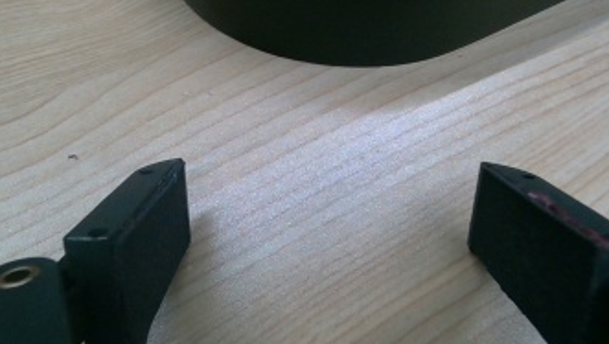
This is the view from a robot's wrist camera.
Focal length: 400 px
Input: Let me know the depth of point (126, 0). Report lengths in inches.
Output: 5.8 in.
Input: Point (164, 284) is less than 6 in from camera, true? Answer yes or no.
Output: Yes.
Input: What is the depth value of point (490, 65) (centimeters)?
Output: 13.9 cm.
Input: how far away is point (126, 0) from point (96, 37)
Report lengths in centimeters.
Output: 2.1 cm.
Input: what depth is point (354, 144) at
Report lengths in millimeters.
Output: 123 mm.
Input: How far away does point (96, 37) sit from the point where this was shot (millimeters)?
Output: 139 mm.
